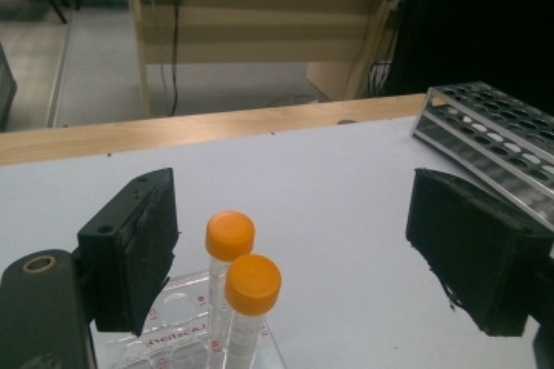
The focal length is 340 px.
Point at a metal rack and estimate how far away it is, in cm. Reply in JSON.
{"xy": [533, 165], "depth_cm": 35.8}
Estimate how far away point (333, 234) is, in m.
0.312
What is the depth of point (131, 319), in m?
0.069
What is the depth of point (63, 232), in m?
0.278
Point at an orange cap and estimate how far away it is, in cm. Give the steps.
Location: (253, 286)
Opposite edges: (244, 314), (261, 255)
Apparent span = √((261 - 244)² + (314 - 255)²) = 61 px
Actual span ≈ 2.3 cm
Distance from the camera = focal length · actual span / apparent span = 340 · 2.3 / 61 = 12.8 cm
